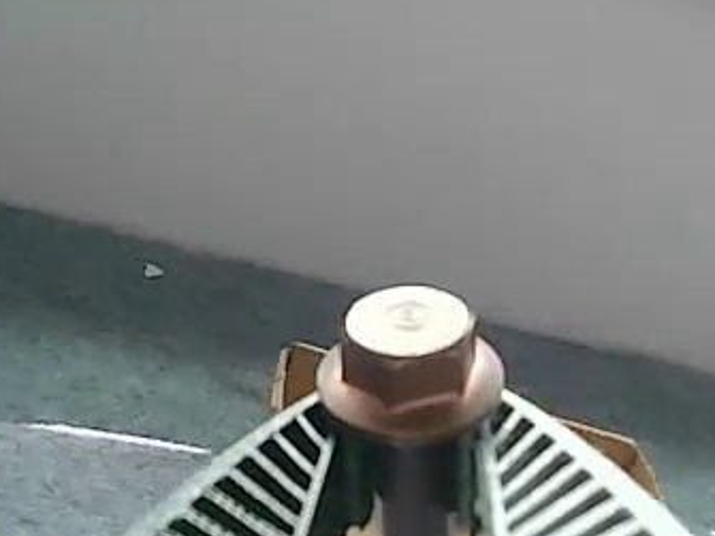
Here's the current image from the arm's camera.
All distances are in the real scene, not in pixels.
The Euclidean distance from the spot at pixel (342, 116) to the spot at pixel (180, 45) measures 8cm.
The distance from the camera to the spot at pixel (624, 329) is 58cm.
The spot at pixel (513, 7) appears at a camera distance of 46cm.
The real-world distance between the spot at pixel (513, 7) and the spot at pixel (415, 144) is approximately 8cm.
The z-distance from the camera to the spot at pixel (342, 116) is 48cm.
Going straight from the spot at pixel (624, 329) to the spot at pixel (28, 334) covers 34cm.
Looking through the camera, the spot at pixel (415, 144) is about 49cm away.
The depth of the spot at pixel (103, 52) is 44cm.
